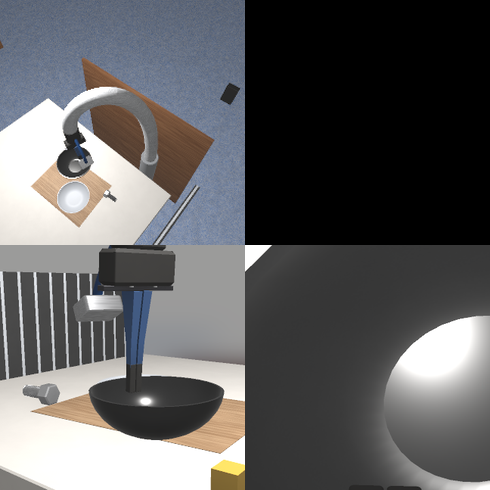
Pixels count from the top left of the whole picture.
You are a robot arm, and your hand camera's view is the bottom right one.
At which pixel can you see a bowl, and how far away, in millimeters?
(400, 371), 155 millimeters

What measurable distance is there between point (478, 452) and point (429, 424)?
0.023m

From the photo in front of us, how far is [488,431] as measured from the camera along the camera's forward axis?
16.4cm

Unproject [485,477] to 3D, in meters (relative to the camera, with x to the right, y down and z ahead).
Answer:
(0.047, 0.044, 0.173)

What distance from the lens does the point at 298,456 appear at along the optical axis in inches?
6.08

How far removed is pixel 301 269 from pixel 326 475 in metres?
0.085

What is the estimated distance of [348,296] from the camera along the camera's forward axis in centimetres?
13.1

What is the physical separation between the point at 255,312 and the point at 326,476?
0.256 ft

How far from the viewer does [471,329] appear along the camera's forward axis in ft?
0.483

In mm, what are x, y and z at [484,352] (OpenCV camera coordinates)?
(41, -5, 150)

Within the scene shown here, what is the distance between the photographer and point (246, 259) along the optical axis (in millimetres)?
146

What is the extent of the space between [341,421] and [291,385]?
2.8cm

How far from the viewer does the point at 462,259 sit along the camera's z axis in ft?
0.428

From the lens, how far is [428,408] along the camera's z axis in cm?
16.1

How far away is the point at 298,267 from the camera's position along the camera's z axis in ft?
0.343
